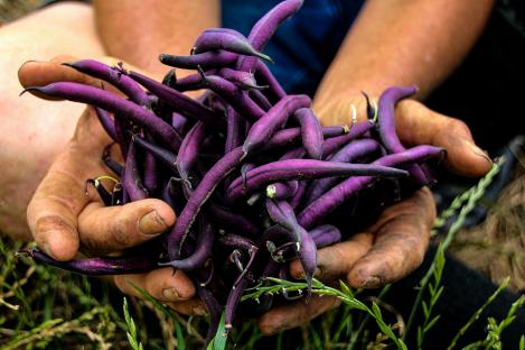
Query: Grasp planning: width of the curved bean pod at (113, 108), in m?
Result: 0.010
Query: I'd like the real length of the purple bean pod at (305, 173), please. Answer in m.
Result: 0.093
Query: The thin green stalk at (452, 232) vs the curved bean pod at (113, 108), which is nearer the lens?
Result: curved bean pod
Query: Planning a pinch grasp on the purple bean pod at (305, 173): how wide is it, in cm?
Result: 1.0
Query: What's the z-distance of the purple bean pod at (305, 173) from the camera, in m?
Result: 0.539
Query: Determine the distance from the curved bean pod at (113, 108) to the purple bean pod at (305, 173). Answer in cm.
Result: 13.0
